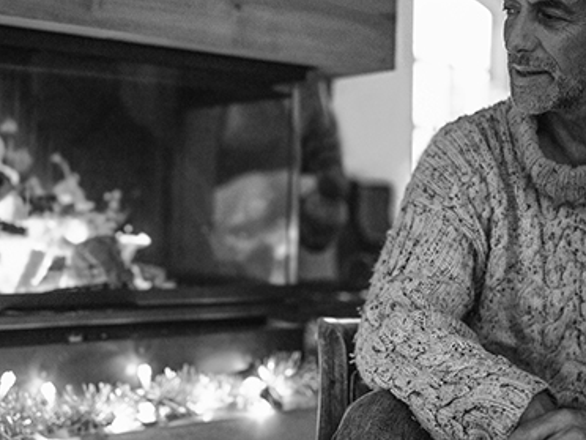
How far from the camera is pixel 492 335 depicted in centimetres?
147

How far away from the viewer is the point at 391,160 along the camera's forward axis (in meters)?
3.14

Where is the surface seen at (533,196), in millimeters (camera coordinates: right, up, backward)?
(346, 34, -1493)

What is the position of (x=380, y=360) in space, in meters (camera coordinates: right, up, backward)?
(0.11, -0.18, -1.35)

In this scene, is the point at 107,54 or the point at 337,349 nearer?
the point at 337,349

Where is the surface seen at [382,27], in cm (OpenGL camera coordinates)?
(24, 53, -283)

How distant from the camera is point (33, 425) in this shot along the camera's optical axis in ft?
6.93

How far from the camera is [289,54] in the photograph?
2.65 metres

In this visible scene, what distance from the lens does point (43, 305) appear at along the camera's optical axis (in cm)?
245

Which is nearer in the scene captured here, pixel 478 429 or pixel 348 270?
pixel 478 429

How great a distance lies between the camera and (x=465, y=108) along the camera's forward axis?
377cm

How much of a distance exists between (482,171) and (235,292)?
137cm

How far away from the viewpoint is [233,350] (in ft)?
8.87

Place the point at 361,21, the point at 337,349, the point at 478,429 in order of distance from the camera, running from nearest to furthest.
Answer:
the point at 478,429 < the point at 337,349 < the point at 361,21

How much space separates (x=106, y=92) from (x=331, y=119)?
27.6 inches

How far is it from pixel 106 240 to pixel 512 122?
136 cm

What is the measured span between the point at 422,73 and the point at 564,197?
227cm

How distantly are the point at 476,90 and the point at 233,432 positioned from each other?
1.91 m

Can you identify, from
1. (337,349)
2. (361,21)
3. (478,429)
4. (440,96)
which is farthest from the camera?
(440,96)

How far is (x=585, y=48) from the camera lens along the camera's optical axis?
151cm

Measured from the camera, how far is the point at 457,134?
155cm

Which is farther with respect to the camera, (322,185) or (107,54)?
(322,185)

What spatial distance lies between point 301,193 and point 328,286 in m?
0.29
